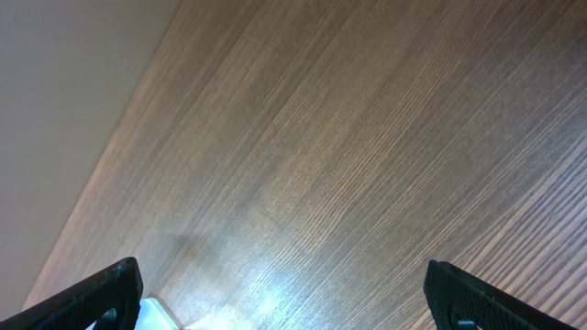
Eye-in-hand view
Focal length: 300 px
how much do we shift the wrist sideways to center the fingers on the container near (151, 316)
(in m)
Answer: I'd say 0.193 m to the left.
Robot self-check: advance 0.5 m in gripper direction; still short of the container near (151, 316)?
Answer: No
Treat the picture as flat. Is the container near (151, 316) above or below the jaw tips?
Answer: In the picture, the container near (151, 316) is below the jaw tips.
